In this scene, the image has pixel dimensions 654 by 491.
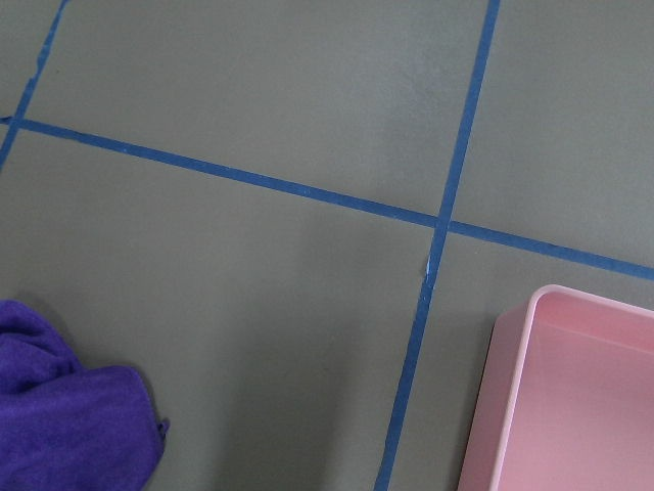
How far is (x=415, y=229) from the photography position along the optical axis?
0.391m

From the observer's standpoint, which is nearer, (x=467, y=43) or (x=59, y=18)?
(x=467, y=43)

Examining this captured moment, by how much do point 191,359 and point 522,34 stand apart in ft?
1.311

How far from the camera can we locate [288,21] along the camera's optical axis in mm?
437

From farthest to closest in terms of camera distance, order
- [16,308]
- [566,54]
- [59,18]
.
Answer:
[59,18] > [566,54] > [16,308]

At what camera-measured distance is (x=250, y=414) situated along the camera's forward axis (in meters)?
0.374

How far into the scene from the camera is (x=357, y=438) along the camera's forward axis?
364 mm

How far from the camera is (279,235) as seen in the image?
1.310 feet

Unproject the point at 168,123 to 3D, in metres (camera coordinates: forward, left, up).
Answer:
(0.427, 0.145, 0.109)

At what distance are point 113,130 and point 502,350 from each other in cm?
37.5

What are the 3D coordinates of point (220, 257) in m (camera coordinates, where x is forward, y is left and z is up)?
(0.399, 0.091, -0.011)

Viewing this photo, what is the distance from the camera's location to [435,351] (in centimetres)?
37.2

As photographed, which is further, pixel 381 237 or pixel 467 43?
pixel 467 43

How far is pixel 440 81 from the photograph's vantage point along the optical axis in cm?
41.5

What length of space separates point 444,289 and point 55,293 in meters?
0.328

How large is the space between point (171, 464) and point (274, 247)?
0.190 meters

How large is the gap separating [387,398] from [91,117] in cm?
36.1

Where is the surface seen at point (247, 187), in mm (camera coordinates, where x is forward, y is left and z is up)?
(409, 70, 49)

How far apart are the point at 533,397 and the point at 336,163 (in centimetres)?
24.3

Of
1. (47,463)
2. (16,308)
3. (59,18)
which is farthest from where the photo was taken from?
(59,18)

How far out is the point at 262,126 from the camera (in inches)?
16.51

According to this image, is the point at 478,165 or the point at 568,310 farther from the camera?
the point at 478,165

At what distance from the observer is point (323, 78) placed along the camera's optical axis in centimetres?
42.4
